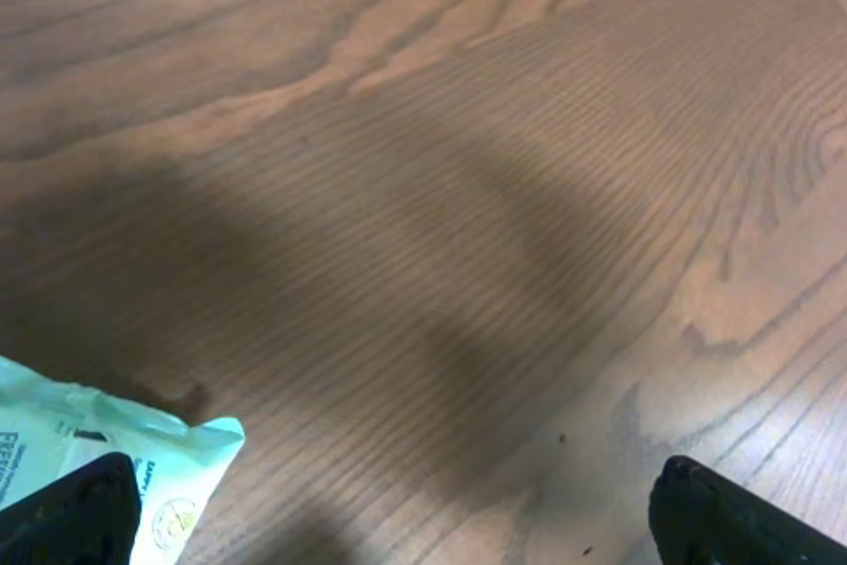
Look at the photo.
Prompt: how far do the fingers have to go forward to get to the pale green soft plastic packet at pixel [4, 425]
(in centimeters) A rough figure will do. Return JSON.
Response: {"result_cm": 3}

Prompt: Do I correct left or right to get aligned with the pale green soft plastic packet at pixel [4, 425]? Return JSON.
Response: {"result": "left"}

